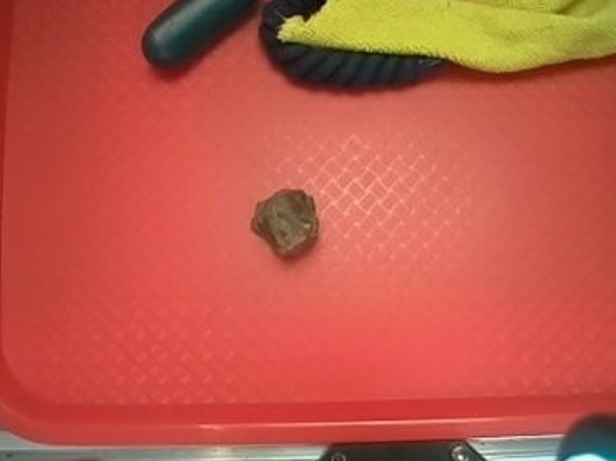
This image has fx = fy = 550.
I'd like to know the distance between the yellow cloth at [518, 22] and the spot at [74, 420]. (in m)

0.303m.

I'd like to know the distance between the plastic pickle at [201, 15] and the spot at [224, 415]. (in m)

0.205m.

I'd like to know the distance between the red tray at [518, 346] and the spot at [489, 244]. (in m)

0.055m.

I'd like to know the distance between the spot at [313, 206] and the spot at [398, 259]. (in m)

0.052m.

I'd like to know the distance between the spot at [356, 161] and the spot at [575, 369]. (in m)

0.159m.

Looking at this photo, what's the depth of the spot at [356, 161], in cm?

29.6cm.

